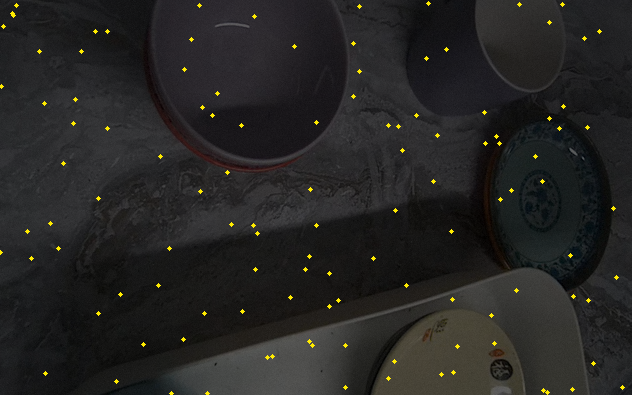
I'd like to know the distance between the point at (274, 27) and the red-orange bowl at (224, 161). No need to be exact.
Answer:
About 94 millimeters
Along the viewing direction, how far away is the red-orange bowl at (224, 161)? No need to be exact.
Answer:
About 249 millimeters
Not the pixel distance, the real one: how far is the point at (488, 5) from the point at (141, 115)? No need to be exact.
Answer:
About 279 millimeters
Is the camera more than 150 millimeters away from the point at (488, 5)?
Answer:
Yes
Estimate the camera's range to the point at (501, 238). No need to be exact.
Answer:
About 390 millimeters
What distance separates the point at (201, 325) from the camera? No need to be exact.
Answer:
About 295 millimeters
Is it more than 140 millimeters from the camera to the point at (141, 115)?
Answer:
Yes
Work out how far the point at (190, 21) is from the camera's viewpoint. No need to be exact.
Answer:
About 264 millimeters
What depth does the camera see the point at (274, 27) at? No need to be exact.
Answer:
About 287 millimeters
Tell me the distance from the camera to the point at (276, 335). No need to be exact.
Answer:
About 251 millimeters
